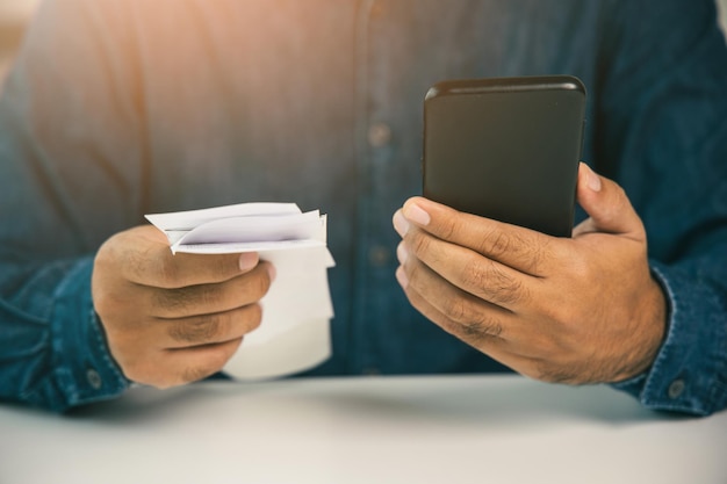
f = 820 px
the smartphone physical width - 76 millimeters
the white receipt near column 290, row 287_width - 80 millimeters
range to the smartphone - 390 millimeters
